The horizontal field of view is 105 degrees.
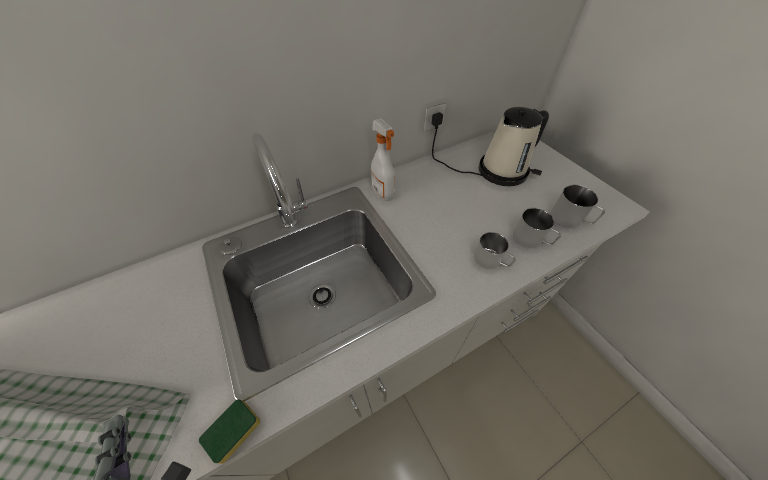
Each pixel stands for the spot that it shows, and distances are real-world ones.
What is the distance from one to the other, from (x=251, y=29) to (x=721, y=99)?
4.154ft

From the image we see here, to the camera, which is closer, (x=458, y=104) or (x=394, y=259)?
(x=394, y=259)

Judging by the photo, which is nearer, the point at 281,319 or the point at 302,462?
the point at 281,319

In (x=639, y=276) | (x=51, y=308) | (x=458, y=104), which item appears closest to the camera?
(x=51, y=308)

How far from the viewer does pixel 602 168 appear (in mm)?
1212

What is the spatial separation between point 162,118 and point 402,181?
707 millimetres

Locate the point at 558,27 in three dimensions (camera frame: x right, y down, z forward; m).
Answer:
(0.622, -0.757, 1.058)

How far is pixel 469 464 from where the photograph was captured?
1300 millimetres

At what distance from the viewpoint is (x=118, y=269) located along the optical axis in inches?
34.23

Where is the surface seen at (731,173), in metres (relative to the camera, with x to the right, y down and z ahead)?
(1.040, -0.199, 0.888)

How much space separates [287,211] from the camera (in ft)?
2.221

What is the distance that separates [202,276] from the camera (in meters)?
0.850

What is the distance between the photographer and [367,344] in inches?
28.45

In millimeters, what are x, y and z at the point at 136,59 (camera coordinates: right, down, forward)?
(-484, -353, 580)

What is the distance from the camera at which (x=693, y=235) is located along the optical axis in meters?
1.031

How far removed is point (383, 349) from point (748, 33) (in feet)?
4.028

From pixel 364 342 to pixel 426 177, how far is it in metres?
0.644

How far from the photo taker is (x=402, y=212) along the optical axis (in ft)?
3.255

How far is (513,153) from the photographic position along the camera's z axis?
0.978m

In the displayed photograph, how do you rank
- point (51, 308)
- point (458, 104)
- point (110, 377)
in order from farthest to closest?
point (458, 104) → point (51, 308) → point (110, 377)

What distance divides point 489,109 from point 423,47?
443 millimetres

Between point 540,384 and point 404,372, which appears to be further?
point 540,384

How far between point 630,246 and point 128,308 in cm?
177.2
